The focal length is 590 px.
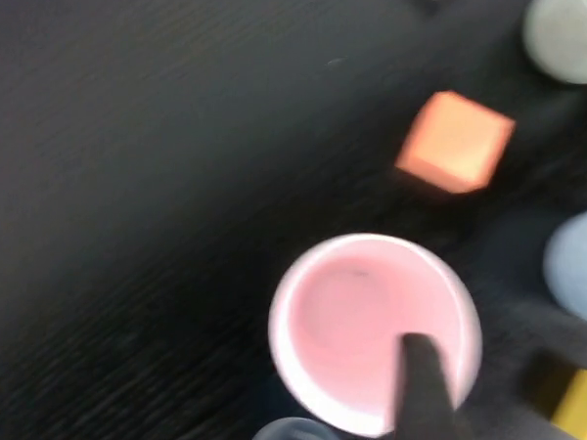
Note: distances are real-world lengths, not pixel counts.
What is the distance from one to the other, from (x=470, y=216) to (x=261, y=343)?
13.8 centimetres

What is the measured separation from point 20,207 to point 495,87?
279 millimetres

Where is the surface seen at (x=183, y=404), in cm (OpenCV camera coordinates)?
(-5.9, 9.9, 32.2)

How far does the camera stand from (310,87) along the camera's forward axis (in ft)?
1.142

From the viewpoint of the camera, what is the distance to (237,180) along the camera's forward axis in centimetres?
33.9

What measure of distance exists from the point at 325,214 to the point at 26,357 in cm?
17.9

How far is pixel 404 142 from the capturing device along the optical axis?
344 mm

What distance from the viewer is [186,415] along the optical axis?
12.64 inches

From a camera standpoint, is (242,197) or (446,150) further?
(242,197)

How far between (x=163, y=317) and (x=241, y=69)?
148mm

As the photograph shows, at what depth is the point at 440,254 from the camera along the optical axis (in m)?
0.336

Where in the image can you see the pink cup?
[372,329]

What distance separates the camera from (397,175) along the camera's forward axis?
0.342 metres

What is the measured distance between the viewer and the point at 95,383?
0.323 metres

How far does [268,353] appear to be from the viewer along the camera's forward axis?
32.7cm

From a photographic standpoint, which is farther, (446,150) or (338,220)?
(338,220)

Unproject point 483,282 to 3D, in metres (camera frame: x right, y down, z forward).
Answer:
(0.107, 0.035, 0.334)
